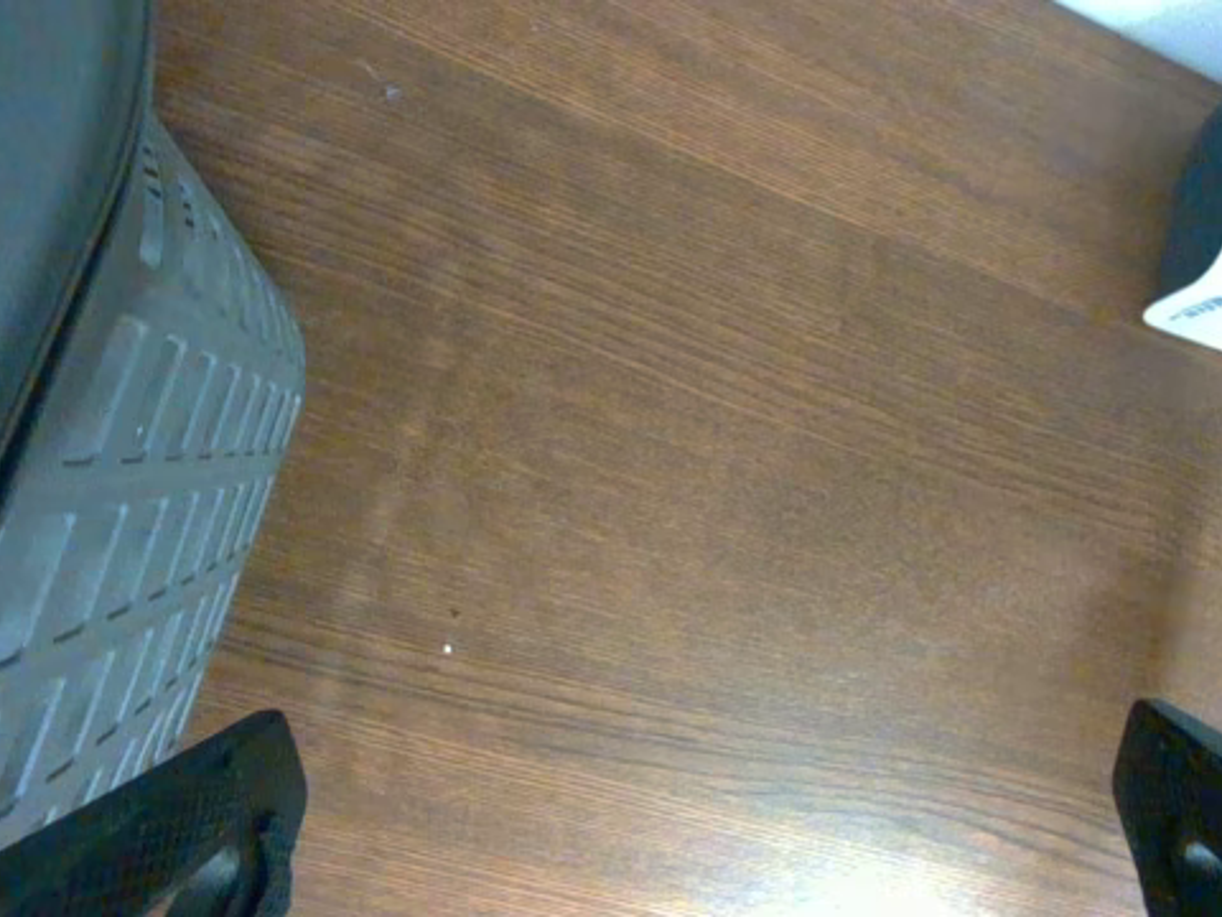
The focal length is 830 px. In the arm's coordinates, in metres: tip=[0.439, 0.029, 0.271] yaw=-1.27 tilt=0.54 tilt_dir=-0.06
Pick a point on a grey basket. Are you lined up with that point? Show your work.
Grey basket: pixel (59, 673)
Where the gripper would land: (582, 563)
Offset right in the picture ≈ -0.113 m
Offset up in the picture ≈ -0.007 m
Picture right, in the arm's axes = (cos(yaw), sin(yaw)) = (cos(-1.27), sin(-1.27)) = (0.296, -0.955)
Picture up, in the arm's axes = (-sin(yaw), cos(yaw)) = (0.955, 0.296)
Move = offset right * picture right + offset up * picture up = -0.113 * (0.296, -0.955) + (-0.007) * (0.955, 0.296) = (-0.040, 0.106) m
New position = tip + move = (0.439, 0.029) + (-0.040, 0.106) = (0.399, 0.135) m
Distance to move = sqrt((-0.040)^2 + 0.106^2) = 0.113 m
Lined up (within 0.02 m)? 0.113 >= 0.02, so no
